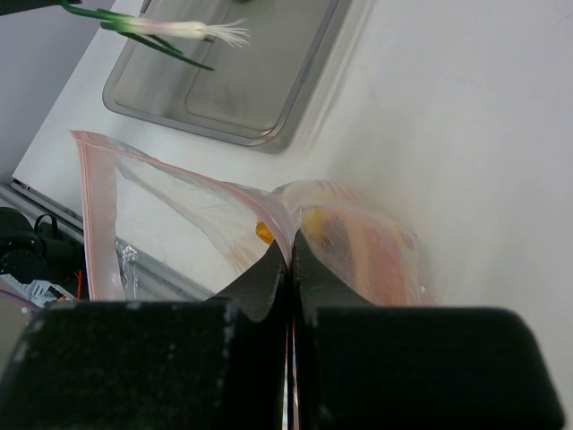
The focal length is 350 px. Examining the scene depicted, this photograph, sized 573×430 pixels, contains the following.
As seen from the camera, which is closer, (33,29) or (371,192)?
(371,192)

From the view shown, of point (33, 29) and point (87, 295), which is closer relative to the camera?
point (87, 295)

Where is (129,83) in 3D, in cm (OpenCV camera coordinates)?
(-25.6, -21.2, 55.1)

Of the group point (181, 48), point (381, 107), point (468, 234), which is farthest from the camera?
point (181, 48)

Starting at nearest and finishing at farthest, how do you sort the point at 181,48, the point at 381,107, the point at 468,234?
1. the point at 468,234
2. the point at 381,107
3. the point at 181,48

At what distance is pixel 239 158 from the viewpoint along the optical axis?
1.674ft

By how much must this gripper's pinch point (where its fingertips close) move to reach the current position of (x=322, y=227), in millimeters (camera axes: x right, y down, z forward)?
(39, -4, 268)

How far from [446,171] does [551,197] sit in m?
0.110

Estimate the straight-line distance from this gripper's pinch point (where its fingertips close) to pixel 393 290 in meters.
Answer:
0.269

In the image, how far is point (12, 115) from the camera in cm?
67.5

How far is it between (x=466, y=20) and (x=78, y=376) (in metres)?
0.566

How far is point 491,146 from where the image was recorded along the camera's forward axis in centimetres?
40.4

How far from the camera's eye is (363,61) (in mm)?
488

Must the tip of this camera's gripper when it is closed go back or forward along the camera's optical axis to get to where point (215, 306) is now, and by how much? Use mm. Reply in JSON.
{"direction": "back", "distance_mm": 114}

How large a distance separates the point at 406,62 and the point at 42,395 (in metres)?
0.522

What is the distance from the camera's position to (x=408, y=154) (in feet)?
1.421

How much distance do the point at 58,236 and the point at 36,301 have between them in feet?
0.362

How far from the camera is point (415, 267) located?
0.392m

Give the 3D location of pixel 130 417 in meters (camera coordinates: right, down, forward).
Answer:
(-0.013, 0.017, 0.029)

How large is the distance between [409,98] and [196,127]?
315 millimetres

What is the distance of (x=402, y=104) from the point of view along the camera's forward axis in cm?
45.3

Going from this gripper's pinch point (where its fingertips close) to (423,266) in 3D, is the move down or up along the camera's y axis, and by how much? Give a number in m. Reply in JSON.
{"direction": "down", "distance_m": 0.038}

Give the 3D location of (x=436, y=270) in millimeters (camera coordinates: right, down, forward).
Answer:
(162, 60, 387)

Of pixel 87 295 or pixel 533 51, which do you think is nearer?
pixel 533 51

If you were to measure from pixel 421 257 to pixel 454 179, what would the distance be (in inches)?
3.95

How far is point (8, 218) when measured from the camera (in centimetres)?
45.6

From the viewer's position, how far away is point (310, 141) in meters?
0.481
